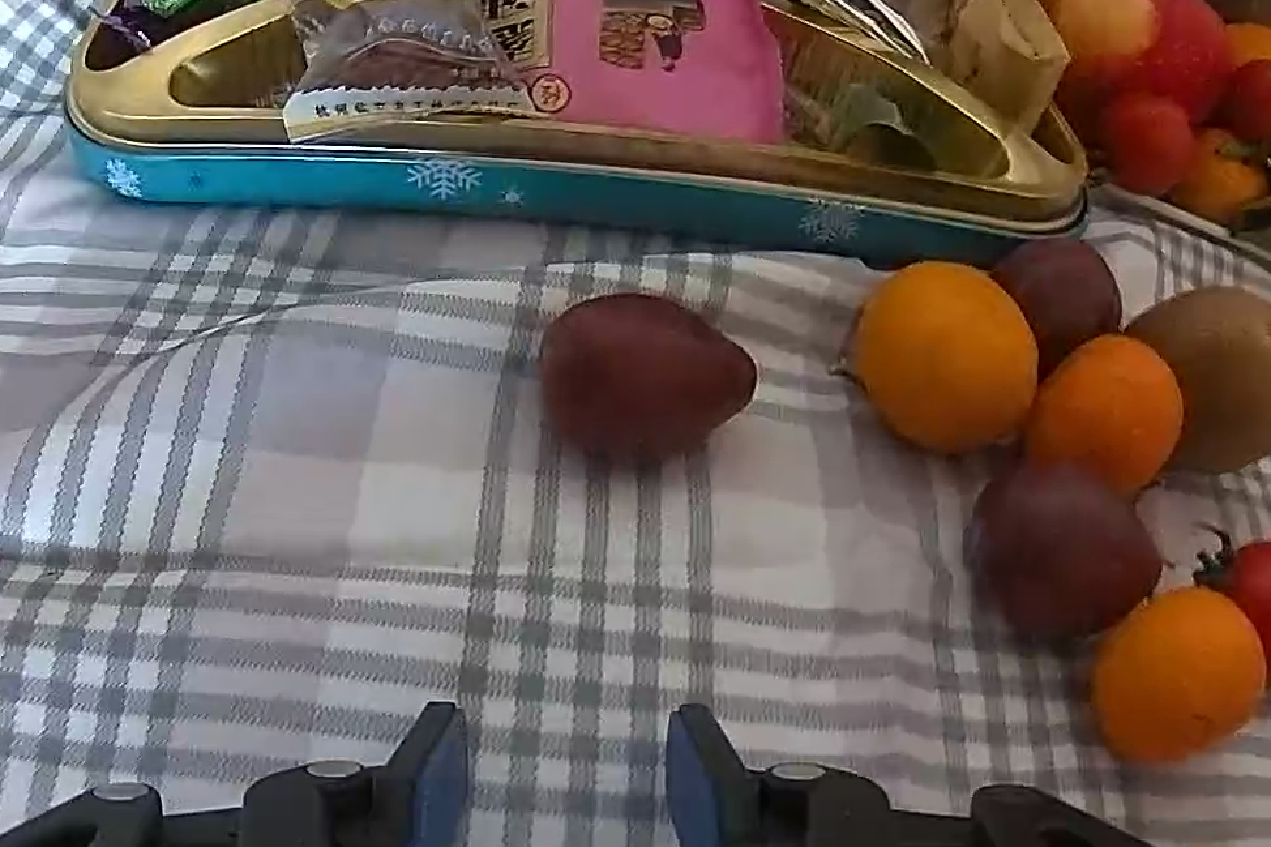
Could the gripper sweep through the whole right half of the photo and hit the kiwi? yes
Which half of the picture would contain the kiwi, left or right, after a flip that keeps the left and right edges where they are? right
